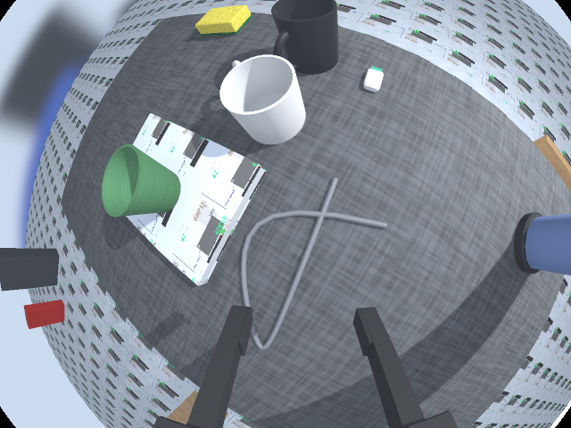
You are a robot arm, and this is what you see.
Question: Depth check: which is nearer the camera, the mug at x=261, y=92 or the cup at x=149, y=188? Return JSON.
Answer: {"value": "cup"}

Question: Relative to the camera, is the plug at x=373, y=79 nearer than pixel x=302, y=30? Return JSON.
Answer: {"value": false}

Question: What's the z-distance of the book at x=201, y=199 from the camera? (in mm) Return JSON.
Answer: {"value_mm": 249}

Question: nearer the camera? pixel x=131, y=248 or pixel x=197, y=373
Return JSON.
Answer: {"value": "pixel x=197, y=373"}

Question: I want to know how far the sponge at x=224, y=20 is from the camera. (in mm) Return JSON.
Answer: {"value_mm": 265}

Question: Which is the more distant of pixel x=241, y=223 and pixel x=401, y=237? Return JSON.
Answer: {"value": "pixel x=241, y=223"}

